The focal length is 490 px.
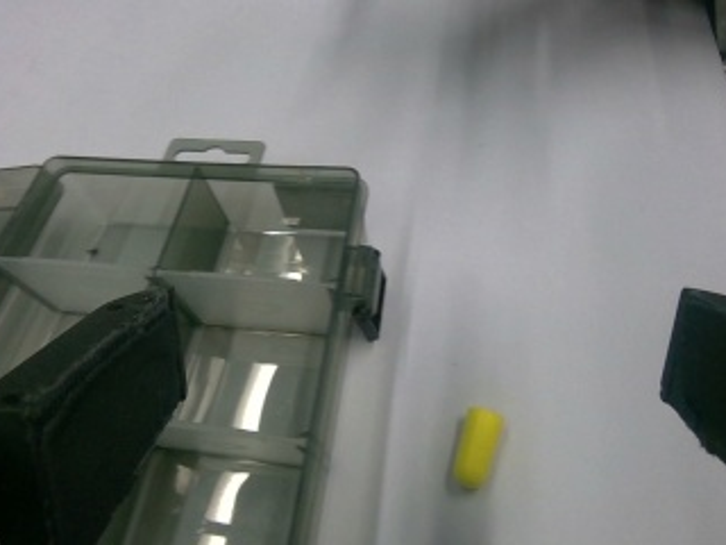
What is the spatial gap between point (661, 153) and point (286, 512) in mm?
220

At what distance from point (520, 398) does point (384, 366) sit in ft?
0.167

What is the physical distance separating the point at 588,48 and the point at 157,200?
0.234 meters

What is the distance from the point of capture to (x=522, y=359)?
0.182 m

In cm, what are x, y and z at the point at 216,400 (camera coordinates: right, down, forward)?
(-5.4, 4.8, 18.6)

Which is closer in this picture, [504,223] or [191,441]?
[191,441]

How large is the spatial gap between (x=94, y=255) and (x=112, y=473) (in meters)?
0.187

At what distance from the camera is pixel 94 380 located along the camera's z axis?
0.206ft

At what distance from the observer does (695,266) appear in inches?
7.61

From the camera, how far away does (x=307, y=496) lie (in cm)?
13.1

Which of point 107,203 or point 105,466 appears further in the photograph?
point 107,203

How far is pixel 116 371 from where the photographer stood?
0.221 feet

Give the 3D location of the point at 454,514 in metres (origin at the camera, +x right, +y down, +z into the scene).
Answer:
(0.030, 0.079, 0.160)

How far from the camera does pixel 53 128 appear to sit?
0.915 feet

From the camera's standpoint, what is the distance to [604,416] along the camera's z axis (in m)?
0.169

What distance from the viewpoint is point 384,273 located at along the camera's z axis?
0.208 meters

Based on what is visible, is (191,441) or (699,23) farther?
(699,23)

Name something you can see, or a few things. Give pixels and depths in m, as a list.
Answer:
- yellow pellet (477, 446): 0.159 m
